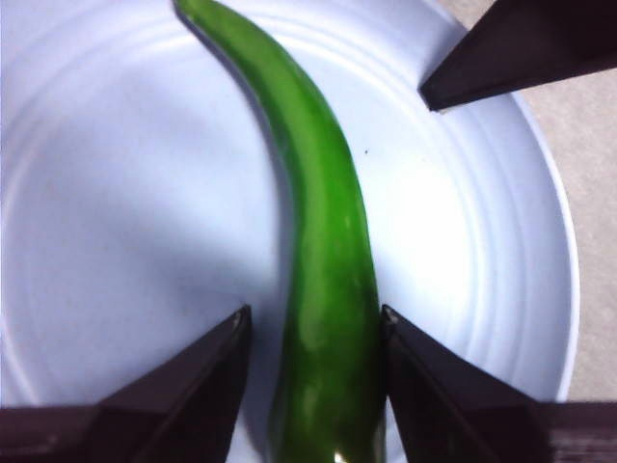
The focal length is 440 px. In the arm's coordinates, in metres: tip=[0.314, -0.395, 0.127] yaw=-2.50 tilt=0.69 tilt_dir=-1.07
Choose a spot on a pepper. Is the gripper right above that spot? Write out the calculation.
Pepper: at (329, 250)
Spot straight below the gripper: (315, 320)
Offset right in the image: about 0.002 m
Offset up in the image: about 0.018 m
Image right, in the arm's axes = (cos(yaw), sin(yaw)) = (cos(-2.50), sin(-2.50)) = (-0.801, -0.598)
Image up, in the arm's axes = (-sin(yaw), cos(yaw)) = (0.598, -0.801)
Move = offset right * image right + offset up * image up = 0.002 * (-0.801, -0.598) + 0.018 * (0.598, -0.801) = (0.009, -0.016) m
Goal = tip + move = (0.314, -0.395) + (0.009, -0.016) = (0.323, -0.411) m
Distance to move = sqrt(0.009^2 + (-0.016)^2) = 0.018 m
Lined up (within 0.02 m)? 0.018 < 0.02, so yes
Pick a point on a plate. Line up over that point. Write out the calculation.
Plate: at (116, 194)
Spot straight below the gripper: (315, 320)
Offset right in the image: about -0.065 m
Offset up in the image: about 0.043 m
Image right, in the arm's axes = (cos(yaw), sin(yaw)) = (cos(-2.50), sin(-2.50)) = (-0.801, -0.598)
Image up, in the arm's axes = (-sin(yaw), cos(yaw)) = (0.598, -0.801)
Move = offset right * image right + offset up * image up = -0.065 * (-0.801, -0.598) + 0.043 * (0.598, -0.801) = (0.078, 0.004) m
Goal = tip + move = (0.314, -0.395) + (0.078, 0.004) = (0.392, -0.391) m
Distance to move = sqrt(0.078^2 + 0.004^2) = 0.078 m
Lined up to begin with (within 0.02 m)? 0.078 >= 0.02, so no
